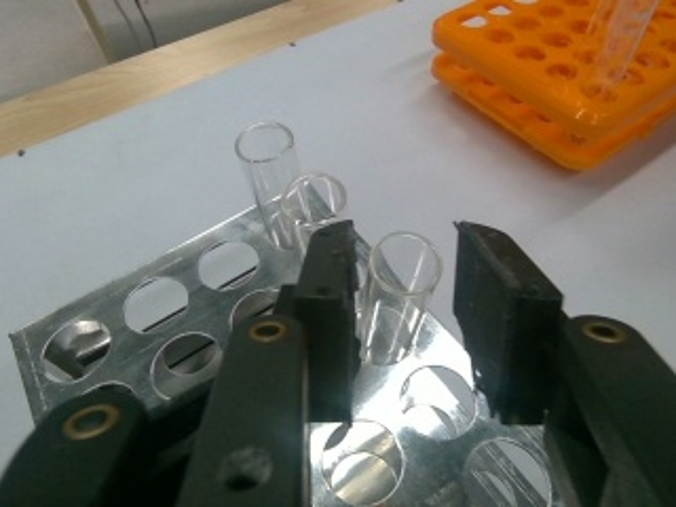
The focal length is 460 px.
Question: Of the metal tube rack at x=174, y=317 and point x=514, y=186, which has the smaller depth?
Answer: metal tube rack at x=174, y=317

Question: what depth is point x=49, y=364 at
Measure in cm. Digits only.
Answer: 13

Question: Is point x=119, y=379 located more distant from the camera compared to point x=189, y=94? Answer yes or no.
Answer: No.

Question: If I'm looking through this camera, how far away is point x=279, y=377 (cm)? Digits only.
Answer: 6

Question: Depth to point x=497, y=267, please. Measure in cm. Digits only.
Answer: 9

